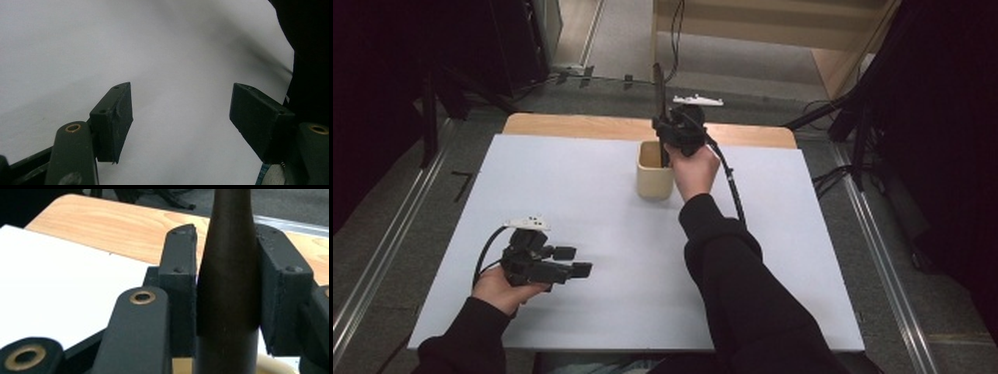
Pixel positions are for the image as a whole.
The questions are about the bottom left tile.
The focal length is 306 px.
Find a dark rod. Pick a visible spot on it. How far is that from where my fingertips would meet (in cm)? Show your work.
Where the fingertips would meet: at (225, 275), depth: about 11.2 cm
Dark rod: at (227, 272), depth: about 8.8 cm
Forward = object depth - fingertip depth = 8.8 - 11.2 = -2.4 cm
Right of the fingertips: about -0.1 cm
Down from the fingertips: about -0.2 cm
Distance = sqrt(forward^2 + right^2 + down^2) = sqrt((-2.4)^2 + (-0.1)^2 + (-0.2)^2) = 2.4 cm
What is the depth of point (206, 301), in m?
0.090
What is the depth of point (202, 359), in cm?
9.1
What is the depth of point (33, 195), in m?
1.071
